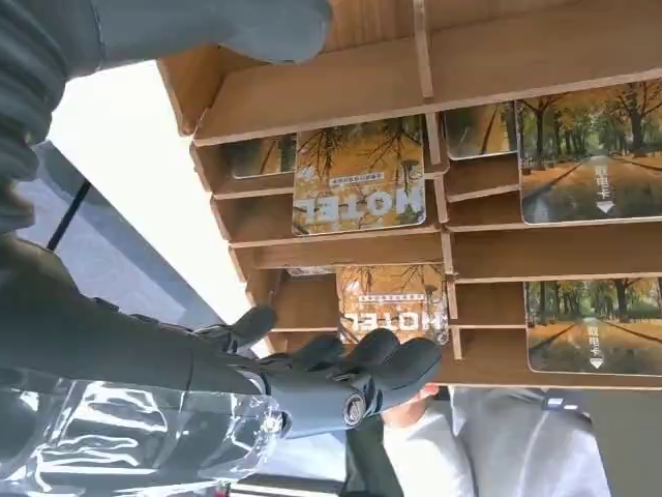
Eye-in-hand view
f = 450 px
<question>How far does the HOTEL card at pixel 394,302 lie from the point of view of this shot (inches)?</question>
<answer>Depth: 8.5 inches.</answer>
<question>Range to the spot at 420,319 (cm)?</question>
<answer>It's roughly 21.1 centimetres from the lens.</answer>
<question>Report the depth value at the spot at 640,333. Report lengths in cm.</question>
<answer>Approximately 18.4 centimetres.</answer>
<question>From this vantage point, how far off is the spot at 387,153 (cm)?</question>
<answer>17.9 centimetres.</answer>
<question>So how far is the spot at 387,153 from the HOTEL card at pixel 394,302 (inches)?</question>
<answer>~2.9 inches</answer>
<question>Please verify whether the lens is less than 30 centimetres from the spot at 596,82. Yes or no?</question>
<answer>Yes</answer>
